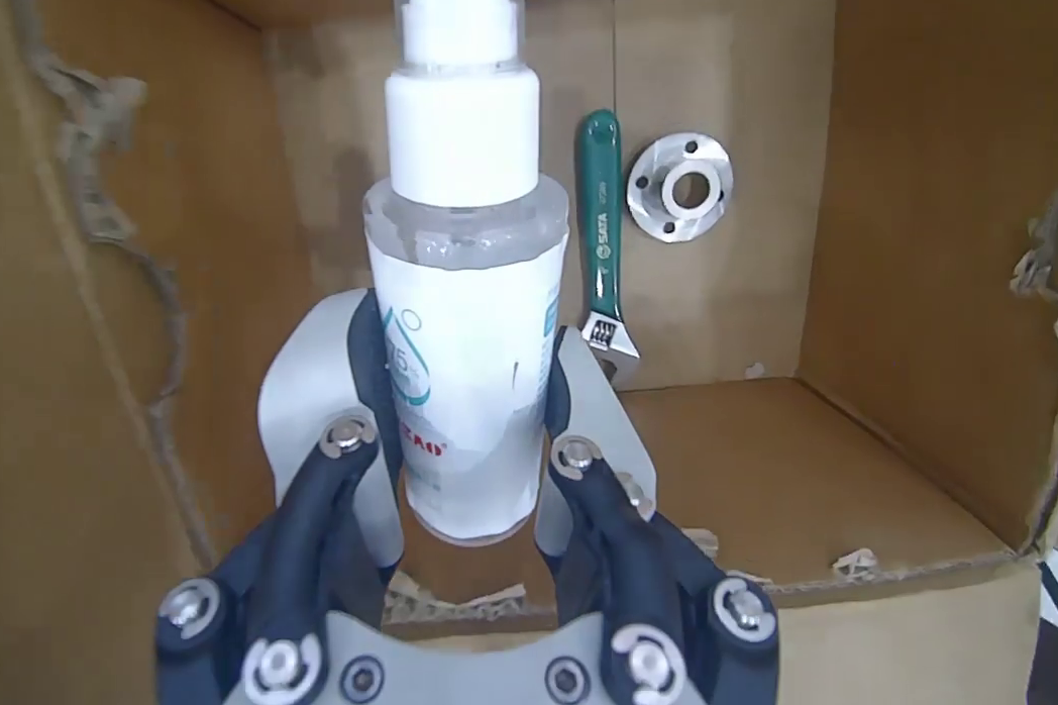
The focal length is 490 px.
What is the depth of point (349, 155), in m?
0.263
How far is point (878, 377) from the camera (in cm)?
22.5
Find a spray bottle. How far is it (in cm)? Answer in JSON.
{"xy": [460, 286], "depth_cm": 8.7}
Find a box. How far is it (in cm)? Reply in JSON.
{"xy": [933, 136], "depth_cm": 18.1}
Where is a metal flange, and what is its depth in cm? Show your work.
Position in the image: (679, 191)
Edge pixels: (680, 132), (680, 242)
Size in pixels = 242 − 132 = 110 px
Actual size ≈ 5.7 cm
Distance = focal length × actual size / size in pixels = 490 × 5.7 / 110 = 25.4 cm
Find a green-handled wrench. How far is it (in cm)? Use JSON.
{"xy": [601, 228], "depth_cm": 26.7}
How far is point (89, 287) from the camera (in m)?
0.133
